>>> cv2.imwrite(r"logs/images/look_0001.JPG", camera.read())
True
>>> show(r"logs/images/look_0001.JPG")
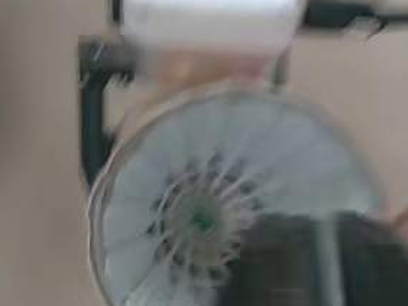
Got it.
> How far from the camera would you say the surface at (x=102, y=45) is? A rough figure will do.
21 cm
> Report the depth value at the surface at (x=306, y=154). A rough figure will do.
13 cm
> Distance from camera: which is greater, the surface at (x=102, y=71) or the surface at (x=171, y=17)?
the surface at (x=102, y=71)
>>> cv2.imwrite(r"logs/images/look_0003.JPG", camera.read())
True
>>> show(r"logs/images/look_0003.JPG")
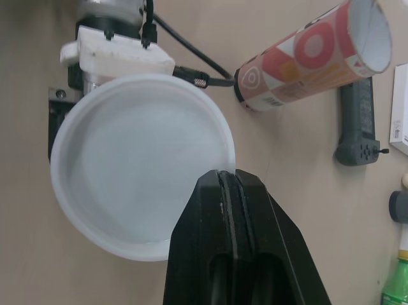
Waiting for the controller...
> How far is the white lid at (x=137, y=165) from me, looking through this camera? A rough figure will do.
10 cm
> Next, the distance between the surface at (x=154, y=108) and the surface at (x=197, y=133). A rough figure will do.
2 cm
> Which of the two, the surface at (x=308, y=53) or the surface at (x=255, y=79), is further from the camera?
the surface at (x=255, y=79)
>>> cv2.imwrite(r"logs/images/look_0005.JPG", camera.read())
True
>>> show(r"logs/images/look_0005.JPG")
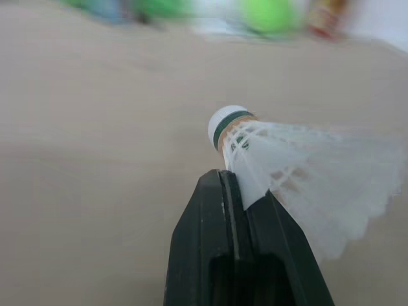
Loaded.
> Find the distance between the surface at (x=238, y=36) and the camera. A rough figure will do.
37 cm
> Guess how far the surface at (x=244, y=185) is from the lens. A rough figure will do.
7 cm
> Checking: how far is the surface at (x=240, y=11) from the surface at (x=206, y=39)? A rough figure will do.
9 cm
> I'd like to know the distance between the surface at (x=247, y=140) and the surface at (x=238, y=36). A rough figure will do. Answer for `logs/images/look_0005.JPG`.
33 cm
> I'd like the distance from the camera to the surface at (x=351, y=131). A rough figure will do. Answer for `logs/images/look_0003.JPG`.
38 cm
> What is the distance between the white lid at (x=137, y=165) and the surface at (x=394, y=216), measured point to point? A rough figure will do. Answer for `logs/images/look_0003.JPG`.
54 cm
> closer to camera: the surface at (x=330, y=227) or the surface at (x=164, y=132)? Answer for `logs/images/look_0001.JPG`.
the surface at (x=330, y=227)
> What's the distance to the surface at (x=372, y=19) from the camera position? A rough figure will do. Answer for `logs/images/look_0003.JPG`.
20 cm
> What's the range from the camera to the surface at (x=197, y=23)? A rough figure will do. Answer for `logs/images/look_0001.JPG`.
16 cm
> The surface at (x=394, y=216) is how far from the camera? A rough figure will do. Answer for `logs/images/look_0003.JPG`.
47 cm
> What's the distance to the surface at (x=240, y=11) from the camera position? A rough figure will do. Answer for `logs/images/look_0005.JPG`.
39 cm
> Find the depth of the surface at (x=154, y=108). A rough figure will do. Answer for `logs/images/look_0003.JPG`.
10 cm
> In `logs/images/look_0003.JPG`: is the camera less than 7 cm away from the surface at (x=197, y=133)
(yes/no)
no
